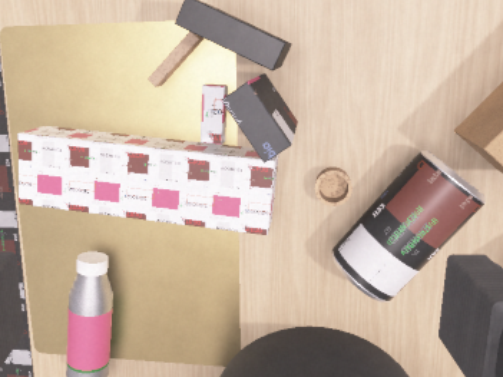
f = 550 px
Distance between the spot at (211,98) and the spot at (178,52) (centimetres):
5
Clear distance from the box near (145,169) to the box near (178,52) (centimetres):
5
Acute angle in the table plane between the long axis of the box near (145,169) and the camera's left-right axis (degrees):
5
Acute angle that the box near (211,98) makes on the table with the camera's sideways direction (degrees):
87
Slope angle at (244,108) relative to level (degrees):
0
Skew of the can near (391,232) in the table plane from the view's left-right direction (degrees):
52
